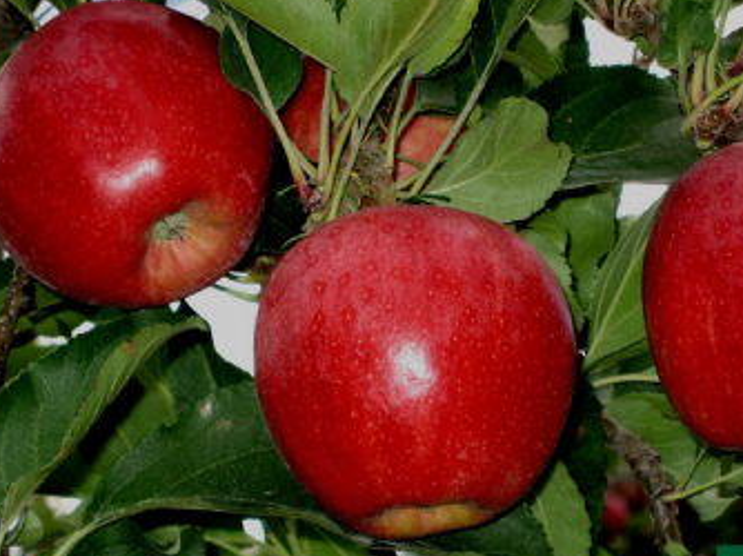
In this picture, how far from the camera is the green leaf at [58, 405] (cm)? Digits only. 51.4
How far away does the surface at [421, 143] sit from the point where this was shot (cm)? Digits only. 55.0
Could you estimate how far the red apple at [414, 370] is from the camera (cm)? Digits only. 45.1
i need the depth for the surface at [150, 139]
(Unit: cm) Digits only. 48.5
